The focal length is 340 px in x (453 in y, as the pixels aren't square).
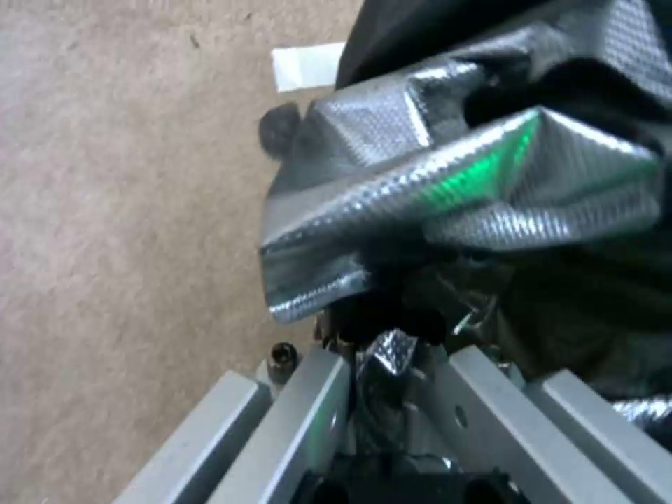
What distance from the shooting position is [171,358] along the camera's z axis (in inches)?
11.42

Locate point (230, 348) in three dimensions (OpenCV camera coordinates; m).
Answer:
(-0.091, 0.063, 0.299)

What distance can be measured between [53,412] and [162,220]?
5.71 inches

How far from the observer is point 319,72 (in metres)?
0.417

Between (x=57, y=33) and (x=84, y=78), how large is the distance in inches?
2.45

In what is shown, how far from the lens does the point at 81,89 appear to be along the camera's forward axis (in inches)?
14.37

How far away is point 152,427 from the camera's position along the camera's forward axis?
272 mm

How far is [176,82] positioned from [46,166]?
0.141m

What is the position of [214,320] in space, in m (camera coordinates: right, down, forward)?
(-0.107, 0.045, 0.306)

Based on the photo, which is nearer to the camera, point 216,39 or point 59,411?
point 59,411

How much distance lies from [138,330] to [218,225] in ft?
0.325

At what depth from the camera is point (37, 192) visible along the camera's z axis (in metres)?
0.320

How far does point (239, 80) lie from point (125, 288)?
0.212 meters

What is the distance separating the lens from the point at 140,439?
26.8 cm

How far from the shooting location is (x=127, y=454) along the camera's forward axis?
0.264 metres

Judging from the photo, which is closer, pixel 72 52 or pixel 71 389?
pixel 71 389

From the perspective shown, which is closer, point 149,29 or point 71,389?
point 71,389

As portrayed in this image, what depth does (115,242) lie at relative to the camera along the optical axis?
317 mm

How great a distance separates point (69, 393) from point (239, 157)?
21.7 cm

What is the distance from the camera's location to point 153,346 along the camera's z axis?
29.2cm

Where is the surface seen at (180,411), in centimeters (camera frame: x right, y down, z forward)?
(-12.5, 9.7, 27.8)
